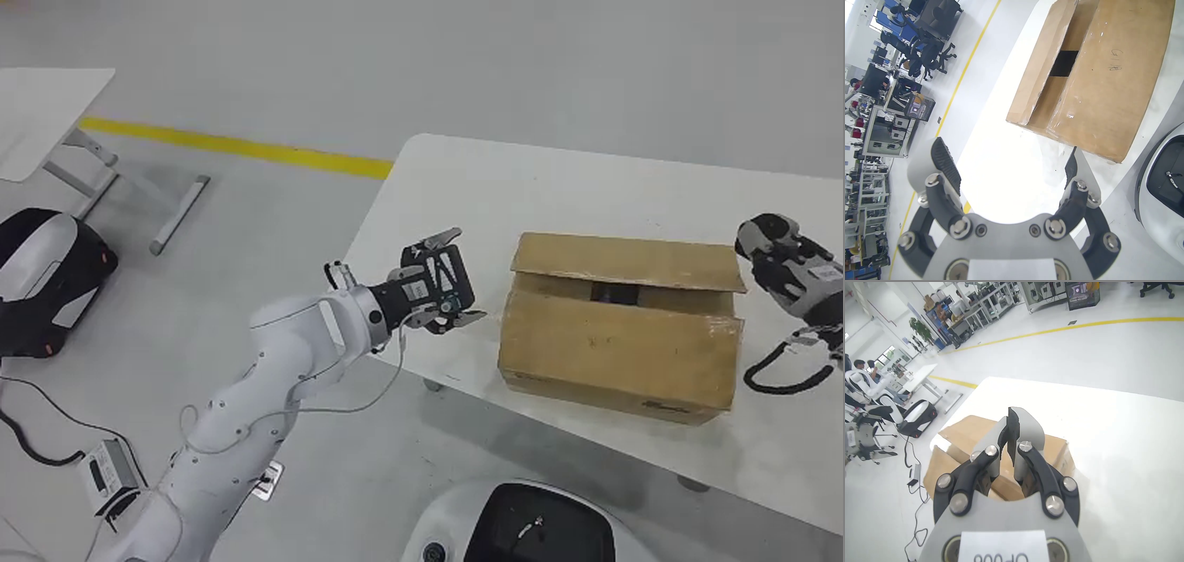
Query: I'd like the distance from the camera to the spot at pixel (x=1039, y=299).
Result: approx. 2.67 metres
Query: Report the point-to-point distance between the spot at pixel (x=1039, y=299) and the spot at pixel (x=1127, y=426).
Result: approx. 3.58 metres
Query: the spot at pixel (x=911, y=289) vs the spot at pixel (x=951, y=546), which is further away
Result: the spot at pixel (x=911, y=289)
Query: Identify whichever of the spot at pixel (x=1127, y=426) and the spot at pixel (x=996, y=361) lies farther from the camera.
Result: the spot at pixel (x=996, y=361)
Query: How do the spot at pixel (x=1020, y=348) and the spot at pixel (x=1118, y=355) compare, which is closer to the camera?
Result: the spot at pixel (x=1118, y=355)
